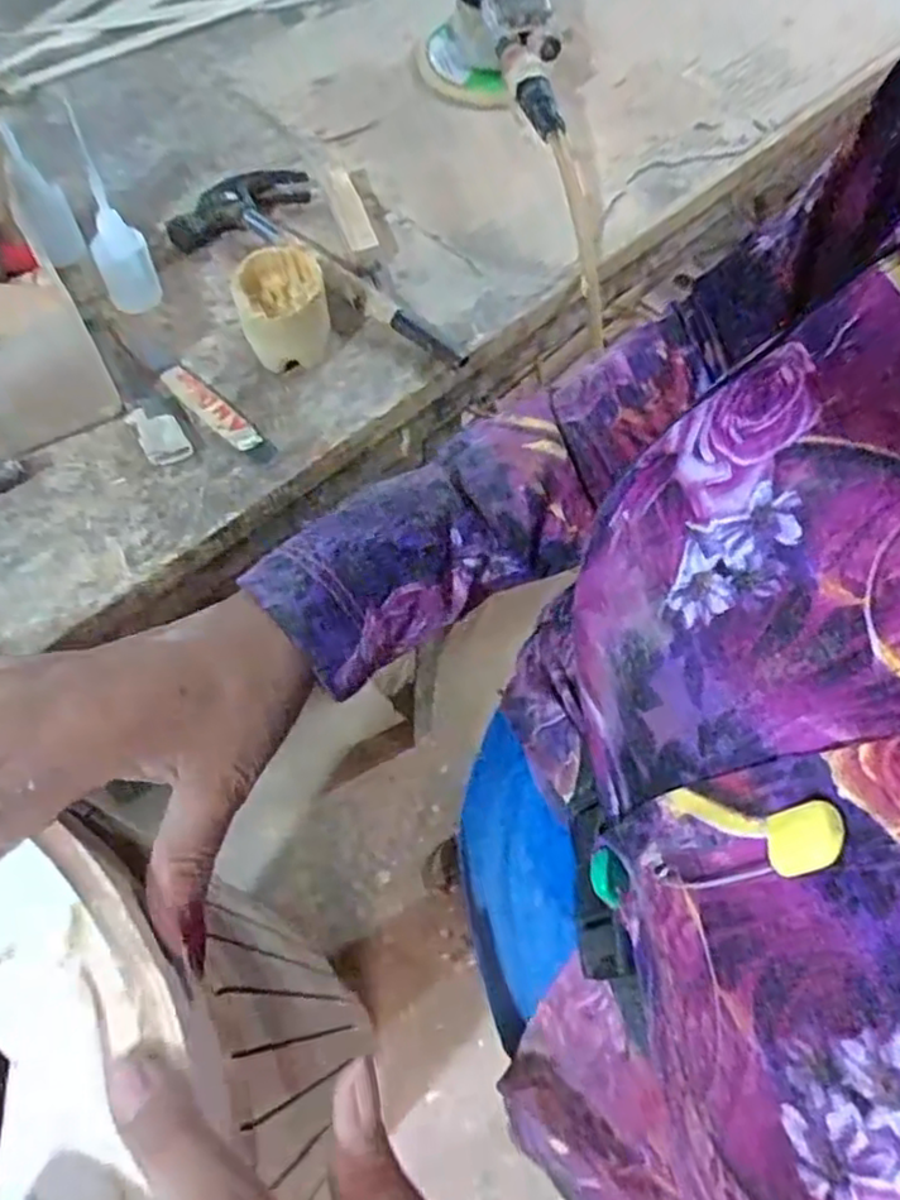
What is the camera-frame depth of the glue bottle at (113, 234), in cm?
51.3
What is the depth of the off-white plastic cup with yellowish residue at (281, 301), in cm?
51.1
